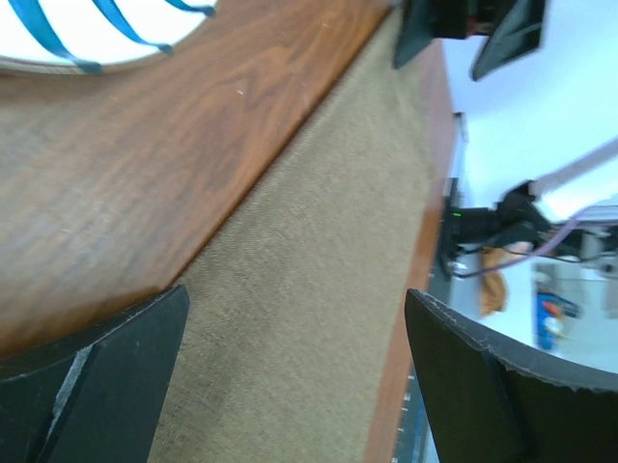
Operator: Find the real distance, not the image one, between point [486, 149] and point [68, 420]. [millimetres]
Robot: Approx. 909 mm
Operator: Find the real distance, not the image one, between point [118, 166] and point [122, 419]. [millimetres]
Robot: Approx. 82 mm
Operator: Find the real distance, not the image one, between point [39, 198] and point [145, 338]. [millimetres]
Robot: Approx. 52 mm
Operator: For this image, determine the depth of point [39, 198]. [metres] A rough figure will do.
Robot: Approx. 0.11 m
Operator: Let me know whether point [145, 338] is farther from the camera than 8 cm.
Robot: Yes
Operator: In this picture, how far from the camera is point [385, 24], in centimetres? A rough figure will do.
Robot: Approx. 38 cm
